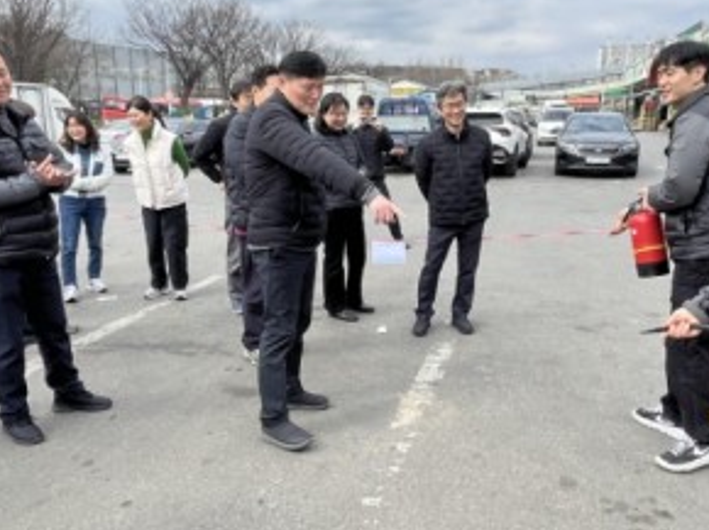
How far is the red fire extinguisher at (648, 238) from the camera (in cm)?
355.9
